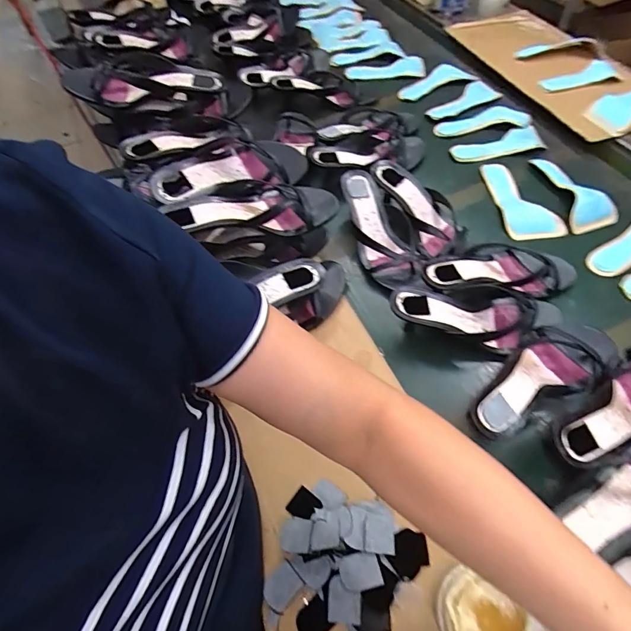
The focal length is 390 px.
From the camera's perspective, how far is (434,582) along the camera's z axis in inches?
15.39

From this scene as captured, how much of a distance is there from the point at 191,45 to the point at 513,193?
2.498 ft

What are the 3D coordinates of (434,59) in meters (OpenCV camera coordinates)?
(0.295, -0.634, 0.972)

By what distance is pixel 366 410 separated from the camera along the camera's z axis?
0.27m

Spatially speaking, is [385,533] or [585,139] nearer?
[385,533]

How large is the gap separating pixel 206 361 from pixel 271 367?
41mm

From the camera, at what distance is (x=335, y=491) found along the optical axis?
438mm

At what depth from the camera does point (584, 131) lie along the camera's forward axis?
778 mm

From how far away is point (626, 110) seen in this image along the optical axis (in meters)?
0.77

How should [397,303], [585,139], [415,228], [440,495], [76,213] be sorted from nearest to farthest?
[76,213] < [440,495] < [397,303] < [415,228] < [585,139]

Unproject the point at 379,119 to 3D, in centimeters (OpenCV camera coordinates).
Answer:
(13.5, -41.2, 82.4)

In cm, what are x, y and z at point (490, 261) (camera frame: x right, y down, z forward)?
(27.7, -8.6, 62.1)

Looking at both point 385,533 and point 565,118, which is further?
point 565,118

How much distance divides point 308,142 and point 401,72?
1.177ft

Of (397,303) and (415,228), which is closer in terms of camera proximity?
(397,303)

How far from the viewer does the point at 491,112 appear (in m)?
0.85

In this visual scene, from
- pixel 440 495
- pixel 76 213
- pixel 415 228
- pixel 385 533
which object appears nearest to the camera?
pixel 76 213

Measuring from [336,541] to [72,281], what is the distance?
35.1 cm

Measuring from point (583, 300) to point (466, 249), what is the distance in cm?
19.6

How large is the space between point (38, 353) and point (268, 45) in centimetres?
105.8

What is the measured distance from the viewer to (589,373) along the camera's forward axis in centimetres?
51.7

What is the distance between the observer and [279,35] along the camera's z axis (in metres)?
1.01

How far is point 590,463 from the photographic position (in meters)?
0.42
